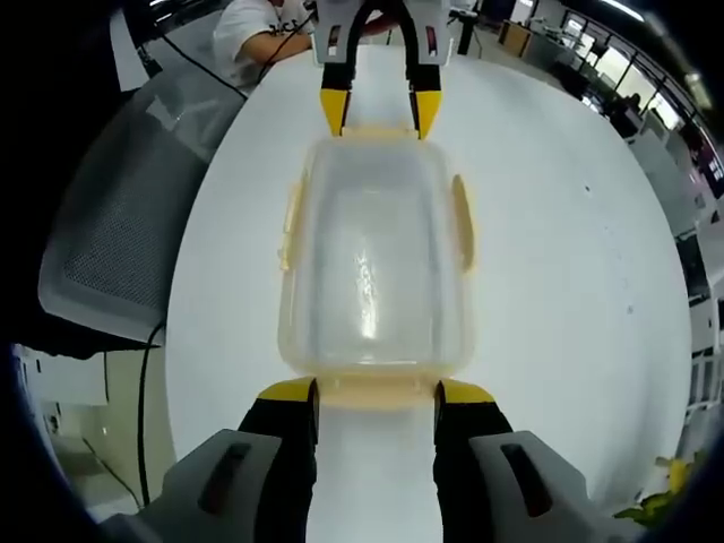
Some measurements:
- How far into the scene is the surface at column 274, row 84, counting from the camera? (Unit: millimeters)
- 333 millimeters
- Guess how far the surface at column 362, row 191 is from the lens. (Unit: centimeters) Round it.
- 22 centimeters
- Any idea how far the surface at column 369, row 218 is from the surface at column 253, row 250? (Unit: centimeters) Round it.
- 12 centimeters
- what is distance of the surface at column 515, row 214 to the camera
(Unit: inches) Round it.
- 9 inches
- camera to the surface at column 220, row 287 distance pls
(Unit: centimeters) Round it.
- 20 centimeters
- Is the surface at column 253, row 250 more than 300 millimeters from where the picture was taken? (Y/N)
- N
